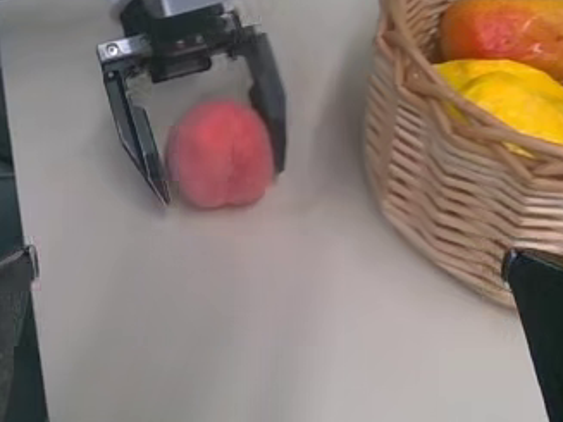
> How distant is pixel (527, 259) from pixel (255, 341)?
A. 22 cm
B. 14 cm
A. 22 cm
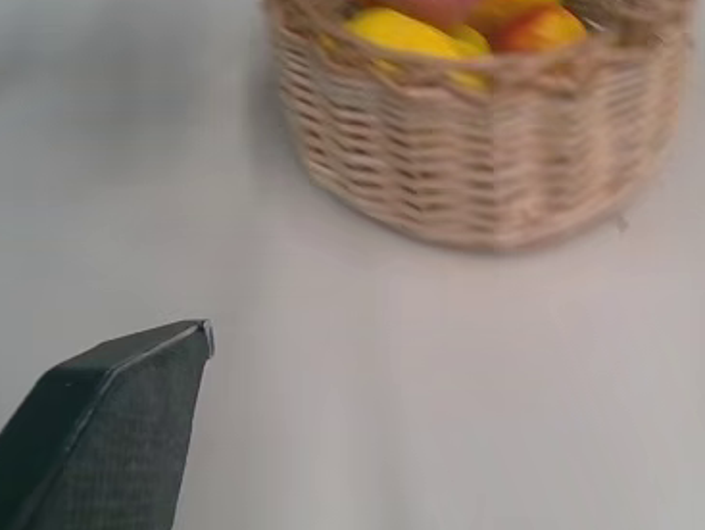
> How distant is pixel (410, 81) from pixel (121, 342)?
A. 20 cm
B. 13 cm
A. 20 cm
